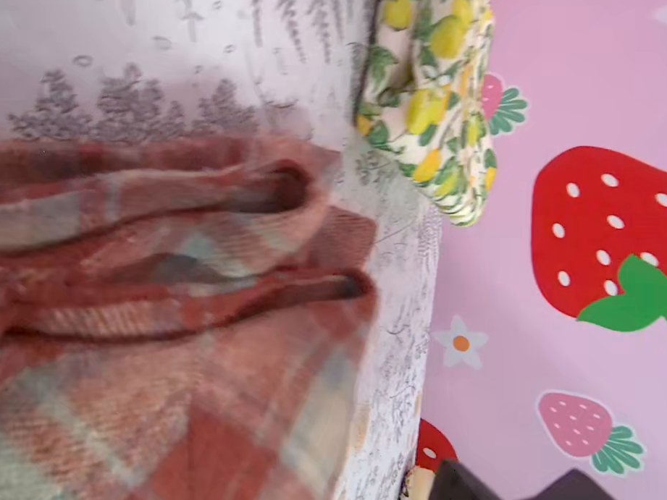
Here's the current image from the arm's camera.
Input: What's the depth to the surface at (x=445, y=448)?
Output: 27.8 in.
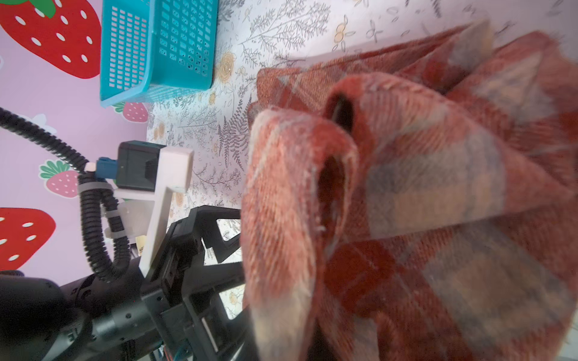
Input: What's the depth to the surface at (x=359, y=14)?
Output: 7.4 in.
